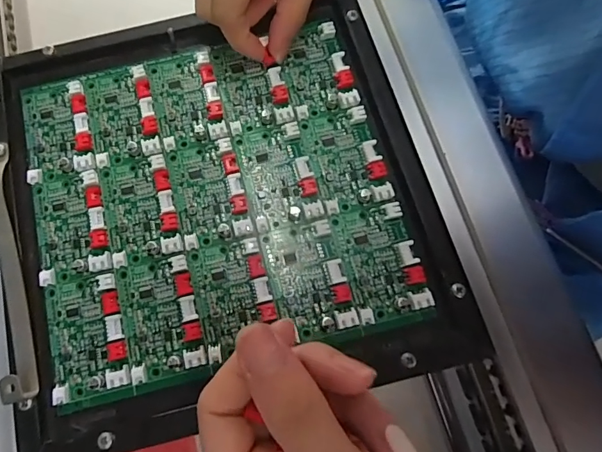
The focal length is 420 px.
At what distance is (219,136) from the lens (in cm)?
23.5

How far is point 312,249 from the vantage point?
232 millimetres

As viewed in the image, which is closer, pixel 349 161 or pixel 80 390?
pixel 80 390

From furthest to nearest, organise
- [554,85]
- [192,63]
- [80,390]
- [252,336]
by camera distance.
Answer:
[192,63], [554,85], [80,390], [252,336]

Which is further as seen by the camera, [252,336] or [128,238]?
[128,238]

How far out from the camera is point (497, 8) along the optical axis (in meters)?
0.240

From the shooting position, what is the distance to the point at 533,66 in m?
0.229

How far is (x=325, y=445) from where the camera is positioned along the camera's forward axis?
0.118 m

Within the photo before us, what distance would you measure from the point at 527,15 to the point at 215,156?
17.3cm

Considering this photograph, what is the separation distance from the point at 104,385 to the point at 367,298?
0.138m

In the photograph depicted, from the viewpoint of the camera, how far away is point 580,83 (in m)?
0.209

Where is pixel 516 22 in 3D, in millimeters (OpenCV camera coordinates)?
(109, -105, 232)

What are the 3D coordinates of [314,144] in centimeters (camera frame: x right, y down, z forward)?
(0.6, -4.7, 24.5)

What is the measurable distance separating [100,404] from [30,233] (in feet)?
0.317

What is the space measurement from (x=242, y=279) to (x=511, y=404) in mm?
142

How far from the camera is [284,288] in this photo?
222 mm

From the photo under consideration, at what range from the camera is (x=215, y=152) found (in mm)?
237

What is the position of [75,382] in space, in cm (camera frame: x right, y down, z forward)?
(-11.1, 7.7, 19.8)

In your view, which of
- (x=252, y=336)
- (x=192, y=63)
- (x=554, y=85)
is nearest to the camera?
(x=252, y=336)

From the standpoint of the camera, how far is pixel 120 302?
0.691 feet

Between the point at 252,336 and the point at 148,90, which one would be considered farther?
the point at 148,90

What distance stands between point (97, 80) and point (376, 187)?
0.576ft

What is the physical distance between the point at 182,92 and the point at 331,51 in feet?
0.312
